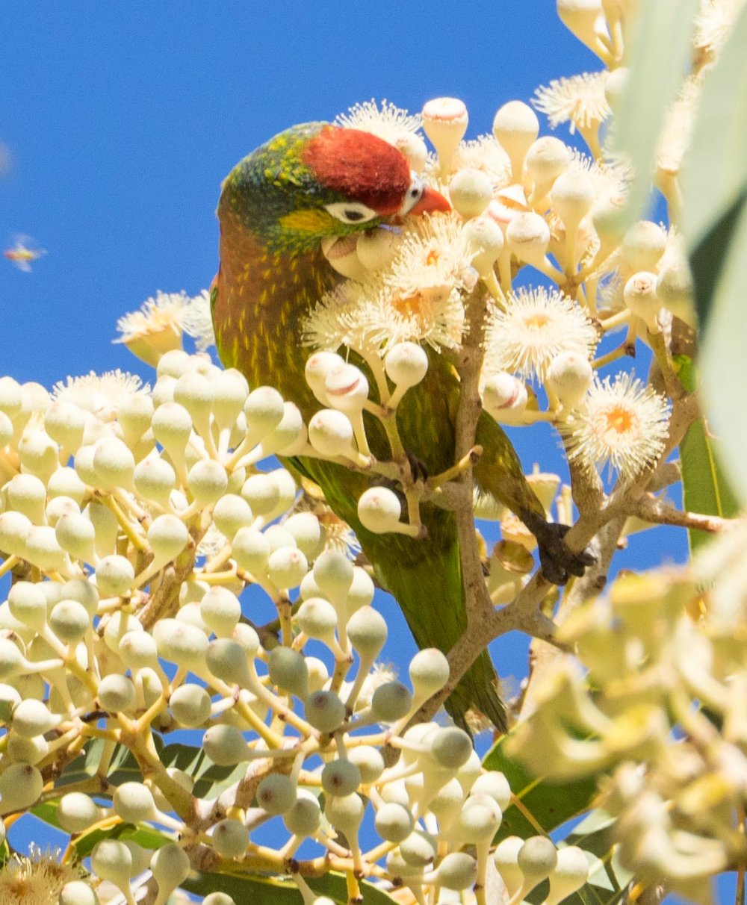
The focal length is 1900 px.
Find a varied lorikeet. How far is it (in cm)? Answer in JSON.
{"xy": [276, 353], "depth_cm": 59.9}
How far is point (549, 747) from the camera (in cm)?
28.8
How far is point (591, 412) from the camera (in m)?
0.46
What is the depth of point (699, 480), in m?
0.49
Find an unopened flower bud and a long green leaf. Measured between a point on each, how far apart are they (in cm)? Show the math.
Unopened flower bud: pixel (444, 128), depth ≈ 50.7 cm
Long green leaf: pixel (702, 468), depth ≈ 49.5 cm
Difference across the image ≈ 11.3 cm
Depth difference = 50.7 - 49.5 = 1.2 cm
Distance = √(difference across the image² + depth difference²) = √(11.3² + 1.2²) = 11.4 cm
